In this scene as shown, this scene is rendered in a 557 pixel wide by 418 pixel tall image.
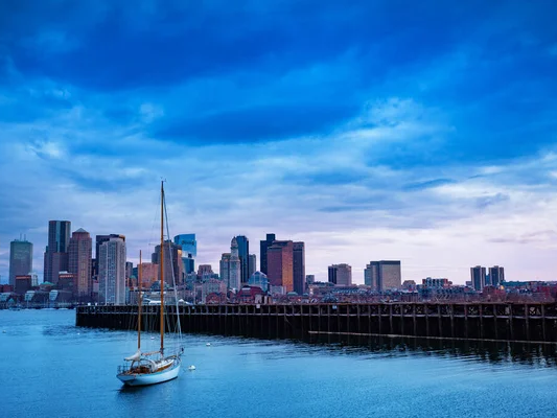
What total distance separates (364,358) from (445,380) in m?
18.3

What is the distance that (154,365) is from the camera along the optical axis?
2311 inches

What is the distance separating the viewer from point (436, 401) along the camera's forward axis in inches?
1910

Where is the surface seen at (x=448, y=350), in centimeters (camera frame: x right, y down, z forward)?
(2233, 1860, 7900)

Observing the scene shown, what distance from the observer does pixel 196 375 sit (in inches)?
2543

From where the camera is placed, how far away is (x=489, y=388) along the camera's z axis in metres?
52.9

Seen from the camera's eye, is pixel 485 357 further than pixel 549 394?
Yes

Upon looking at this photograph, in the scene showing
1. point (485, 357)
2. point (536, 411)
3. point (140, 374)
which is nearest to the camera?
point (536, 411)

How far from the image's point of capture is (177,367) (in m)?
62.2

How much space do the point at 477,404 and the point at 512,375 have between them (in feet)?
44.0

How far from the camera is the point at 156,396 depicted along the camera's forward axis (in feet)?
174

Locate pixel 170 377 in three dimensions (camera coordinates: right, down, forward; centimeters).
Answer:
(-1090, 1712, 6068)

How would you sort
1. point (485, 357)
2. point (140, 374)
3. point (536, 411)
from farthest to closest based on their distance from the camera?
1. point (485, 357)
2. point (140, 374)
3. point (536, 411)

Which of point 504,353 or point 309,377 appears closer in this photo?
point 309,377

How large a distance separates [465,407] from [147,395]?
27.1 meters

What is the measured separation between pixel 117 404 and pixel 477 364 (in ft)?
127

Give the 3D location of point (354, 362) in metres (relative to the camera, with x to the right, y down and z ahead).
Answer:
(9.12, 18.36, 71.97)

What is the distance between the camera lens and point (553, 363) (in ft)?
213

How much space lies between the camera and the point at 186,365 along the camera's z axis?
238 ft

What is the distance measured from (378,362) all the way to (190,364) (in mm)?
22844

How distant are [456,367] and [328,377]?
14.2 meters

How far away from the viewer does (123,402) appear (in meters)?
50.7

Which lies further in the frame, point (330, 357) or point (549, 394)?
point (330, 357)
